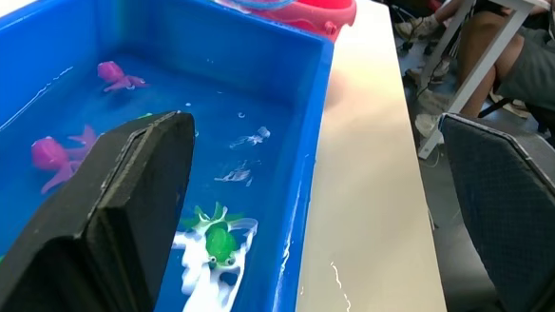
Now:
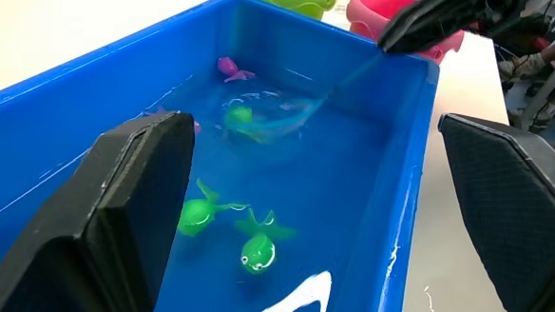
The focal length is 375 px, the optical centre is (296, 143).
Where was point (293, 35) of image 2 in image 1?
[183, 17]
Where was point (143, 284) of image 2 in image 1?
on the gripper
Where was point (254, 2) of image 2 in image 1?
out of view
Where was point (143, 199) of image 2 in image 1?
on the gripper
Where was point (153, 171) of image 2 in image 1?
on the gripper
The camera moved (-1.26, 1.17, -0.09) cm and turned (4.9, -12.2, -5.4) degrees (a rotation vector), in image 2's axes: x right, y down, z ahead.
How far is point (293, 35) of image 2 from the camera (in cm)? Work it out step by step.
Same point in image 1: (183, 17)
Lens distortion: small
With the camera's turn undone = (183, 17) rotated by (-4.9, 12.2, 5.4) degrees = (278, 50)
Disparity in x = 278 − 293 = -15 px
Pixels from centre = 278 − 296 = -18 px
Depth = (focal length × move right − pixels from centre × move ahead) ÷ disparity = (375 × (-1.26) − (-18) × (-0.09)) ÷ (-15) = (-472.5 − 1.62) ÷ (-15) = -474.12 ÷ (-15) = 31.6 cm
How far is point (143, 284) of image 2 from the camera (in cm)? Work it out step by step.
Same point in image 1: it moves with the camera, so can't triangulate
Estimated depth ≈ 6.7 cm
